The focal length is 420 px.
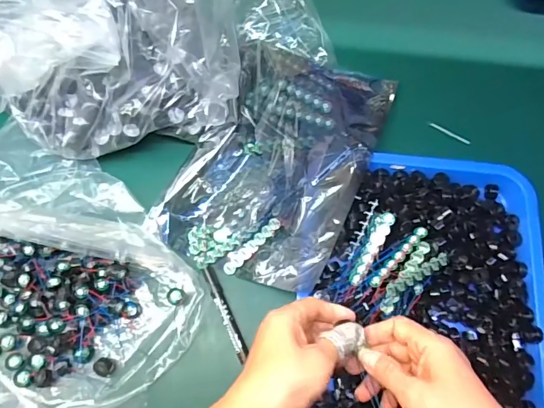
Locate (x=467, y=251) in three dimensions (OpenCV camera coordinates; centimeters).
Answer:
(23.7, 5.8, 51.5)

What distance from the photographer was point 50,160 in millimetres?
600

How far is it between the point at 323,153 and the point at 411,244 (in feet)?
0.53

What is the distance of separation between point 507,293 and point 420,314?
118mm

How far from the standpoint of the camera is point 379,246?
506mm

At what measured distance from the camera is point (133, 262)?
0.55 metres

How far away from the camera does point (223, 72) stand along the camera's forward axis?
55.6cm

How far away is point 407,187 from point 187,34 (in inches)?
13.38

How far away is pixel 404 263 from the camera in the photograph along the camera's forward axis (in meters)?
0.50

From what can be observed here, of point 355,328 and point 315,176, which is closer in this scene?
point 355,328

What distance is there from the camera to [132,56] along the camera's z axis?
51.9 centimetres

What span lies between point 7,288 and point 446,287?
55.0 centimetres

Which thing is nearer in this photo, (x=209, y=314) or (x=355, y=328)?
(x=355, y=328)

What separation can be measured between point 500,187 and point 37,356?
628 millimetres

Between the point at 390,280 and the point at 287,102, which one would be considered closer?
the point at 390,280

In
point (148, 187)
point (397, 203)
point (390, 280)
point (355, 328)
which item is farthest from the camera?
point (148, 187)

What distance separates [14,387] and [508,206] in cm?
65.4

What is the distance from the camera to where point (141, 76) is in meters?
0.54

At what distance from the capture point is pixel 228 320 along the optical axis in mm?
522

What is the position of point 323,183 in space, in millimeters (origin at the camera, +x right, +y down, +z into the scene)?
(66, -26, 547)

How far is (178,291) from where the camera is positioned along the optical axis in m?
0.53

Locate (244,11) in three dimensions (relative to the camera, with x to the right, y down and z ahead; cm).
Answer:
(-4.2, -29.6, 65.3)

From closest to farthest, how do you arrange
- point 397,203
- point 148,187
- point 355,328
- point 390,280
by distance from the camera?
point 355,328 < point 390,280 < point 397,203 < point 148,187
